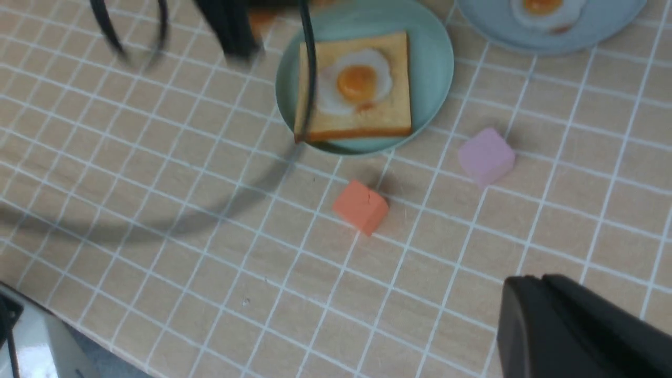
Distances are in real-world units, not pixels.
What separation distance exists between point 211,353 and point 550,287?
0.410 meters

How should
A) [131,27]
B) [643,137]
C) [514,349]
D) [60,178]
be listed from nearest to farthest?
[514,349]
[643,137]
[60,178]
[131,27]

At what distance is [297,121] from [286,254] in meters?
0.136

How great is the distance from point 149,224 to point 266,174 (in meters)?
0.140

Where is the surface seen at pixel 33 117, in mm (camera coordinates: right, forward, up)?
(-401, 612, 102)

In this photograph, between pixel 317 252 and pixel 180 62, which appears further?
pixel 180 62

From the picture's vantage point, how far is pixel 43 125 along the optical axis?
0.604 metres

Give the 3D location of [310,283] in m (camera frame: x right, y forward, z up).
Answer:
(-0.034, 0.450, -0.081)

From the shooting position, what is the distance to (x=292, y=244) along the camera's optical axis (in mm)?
467

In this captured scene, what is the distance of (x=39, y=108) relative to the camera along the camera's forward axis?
61.5cm

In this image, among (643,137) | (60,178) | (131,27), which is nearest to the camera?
(643,137)

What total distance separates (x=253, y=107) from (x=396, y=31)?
0.176 meters

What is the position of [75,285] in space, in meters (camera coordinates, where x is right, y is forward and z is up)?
(-0.290, 0.514, -0.095)

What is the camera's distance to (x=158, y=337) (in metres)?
0.471

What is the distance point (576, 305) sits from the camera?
0.309 feet

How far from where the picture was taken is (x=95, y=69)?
0.611 meters

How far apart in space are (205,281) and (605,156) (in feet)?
1.286

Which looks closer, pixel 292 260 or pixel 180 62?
pixel 292 260

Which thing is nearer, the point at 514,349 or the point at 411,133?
the point at 514,349

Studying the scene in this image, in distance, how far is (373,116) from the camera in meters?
0.458

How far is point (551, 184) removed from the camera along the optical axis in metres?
0.424

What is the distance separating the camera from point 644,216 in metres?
0.397

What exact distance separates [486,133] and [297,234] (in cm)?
20.2
